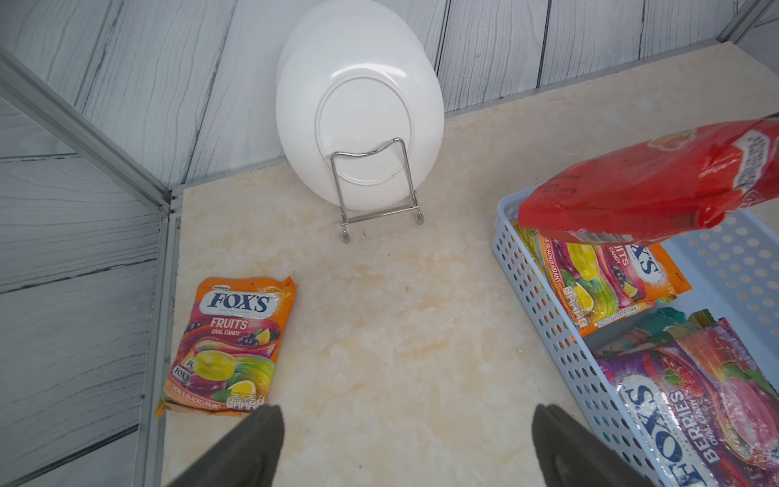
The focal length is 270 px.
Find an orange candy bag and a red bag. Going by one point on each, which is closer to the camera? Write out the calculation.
Orange candy bag: pixel (223, 367), depth ≈ 31.0 cm
Red bag: pixel (661, 188), depth ≈ 16.3 cm
Depths: 16.3 < 31.0
Answer: red bag
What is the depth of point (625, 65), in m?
0.544
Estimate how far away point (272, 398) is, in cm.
31.8
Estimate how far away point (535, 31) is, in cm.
44.1
